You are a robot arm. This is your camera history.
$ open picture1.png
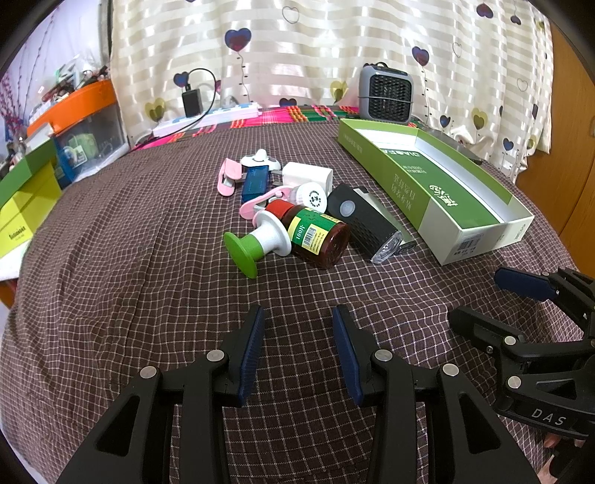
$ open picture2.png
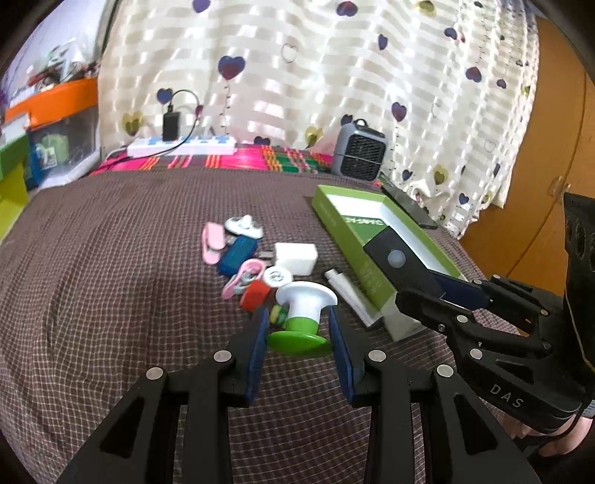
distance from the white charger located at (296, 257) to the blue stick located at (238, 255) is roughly 55 mm
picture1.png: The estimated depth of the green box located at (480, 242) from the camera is 133 mm.
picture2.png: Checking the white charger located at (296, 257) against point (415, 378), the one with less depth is point (415, 378).
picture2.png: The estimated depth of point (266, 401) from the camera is 134 mm.
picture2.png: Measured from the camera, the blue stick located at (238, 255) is 215 mm away.
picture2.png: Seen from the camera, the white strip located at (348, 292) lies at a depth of 222 mm.
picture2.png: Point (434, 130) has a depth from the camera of 571 mm.
